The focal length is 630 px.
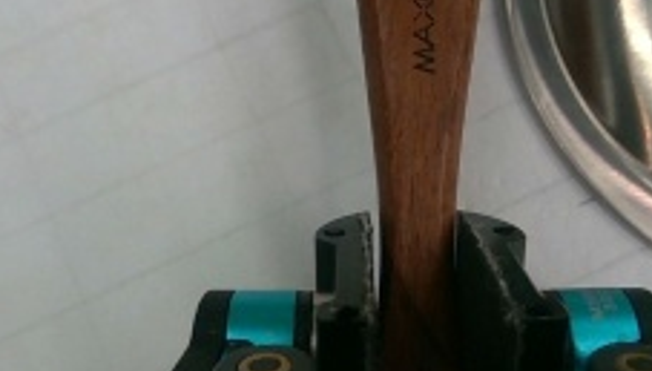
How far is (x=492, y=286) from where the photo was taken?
0.252 ft

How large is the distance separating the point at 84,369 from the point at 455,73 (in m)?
0.090

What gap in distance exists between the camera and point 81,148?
0.134 m

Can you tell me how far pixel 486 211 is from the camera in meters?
0.125

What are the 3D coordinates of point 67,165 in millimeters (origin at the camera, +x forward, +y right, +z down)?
(133, -54, -4)

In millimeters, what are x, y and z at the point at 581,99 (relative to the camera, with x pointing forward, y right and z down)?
(128, 52, -17)

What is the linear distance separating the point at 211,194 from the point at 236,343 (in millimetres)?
55

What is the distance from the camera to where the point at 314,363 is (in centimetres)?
6.6

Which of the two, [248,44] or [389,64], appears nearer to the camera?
[389,64]

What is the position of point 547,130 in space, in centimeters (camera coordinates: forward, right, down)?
(12.9, 4.6, -1.1)

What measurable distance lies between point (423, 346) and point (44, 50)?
10.5 centimetres

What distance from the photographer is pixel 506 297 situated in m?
0.073

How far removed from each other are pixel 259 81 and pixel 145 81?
0.081 ft

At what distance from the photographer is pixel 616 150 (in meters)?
0.124

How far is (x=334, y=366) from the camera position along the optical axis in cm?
7.3

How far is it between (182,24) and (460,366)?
0.095m

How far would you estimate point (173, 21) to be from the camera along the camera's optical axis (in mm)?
141

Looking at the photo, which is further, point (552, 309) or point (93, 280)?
point (93, 280)

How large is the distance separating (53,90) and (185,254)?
47 mm

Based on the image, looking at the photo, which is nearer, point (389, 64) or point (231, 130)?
point (389, 64)

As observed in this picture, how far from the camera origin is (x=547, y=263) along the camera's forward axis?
0.399ft
